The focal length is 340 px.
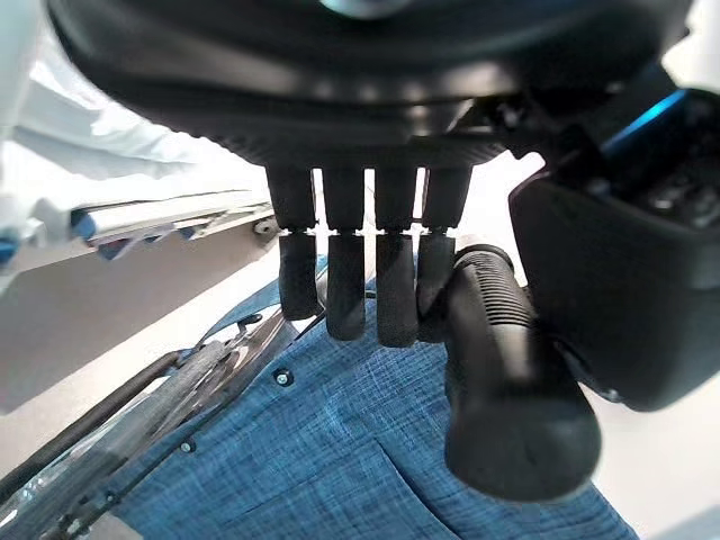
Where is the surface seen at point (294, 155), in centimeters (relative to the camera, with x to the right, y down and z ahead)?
(-2.1, -3.2, 8.6)

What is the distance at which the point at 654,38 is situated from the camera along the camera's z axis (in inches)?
2.18

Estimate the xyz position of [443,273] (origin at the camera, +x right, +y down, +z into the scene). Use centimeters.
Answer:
(2.3, -0.3, 11.7)

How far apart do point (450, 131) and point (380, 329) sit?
6.7 centimetres

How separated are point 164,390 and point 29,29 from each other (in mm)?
221

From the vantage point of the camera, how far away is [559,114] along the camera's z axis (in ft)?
0.198

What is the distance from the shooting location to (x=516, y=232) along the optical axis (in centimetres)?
7.4

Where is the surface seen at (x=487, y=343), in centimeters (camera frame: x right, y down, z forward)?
(2.5, 1.4, 7.8)

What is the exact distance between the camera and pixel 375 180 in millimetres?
109

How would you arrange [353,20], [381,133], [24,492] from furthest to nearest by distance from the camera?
1. [24,492]
2. [381,133]
3. [353,20]

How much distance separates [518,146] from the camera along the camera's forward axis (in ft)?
0.235

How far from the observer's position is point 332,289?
0.396 feet

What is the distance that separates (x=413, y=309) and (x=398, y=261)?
0.017m

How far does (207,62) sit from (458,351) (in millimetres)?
76

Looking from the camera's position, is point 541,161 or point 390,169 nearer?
point 541,161

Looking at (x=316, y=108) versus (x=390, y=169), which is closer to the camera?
(x=316, y=108)

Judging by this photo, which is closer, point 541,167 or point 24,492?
point 541,167

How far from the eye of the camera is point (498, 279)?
102 millimetres

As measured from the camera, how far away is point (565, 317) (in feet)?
0.223

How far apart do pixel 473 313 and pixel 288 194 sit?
68mm

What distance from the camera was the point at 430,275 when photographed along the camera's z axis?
0.117 m

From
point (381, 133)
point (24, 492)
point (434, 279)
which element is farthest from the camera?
point (24, 492)

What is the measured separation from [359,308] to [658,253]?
0.087 m
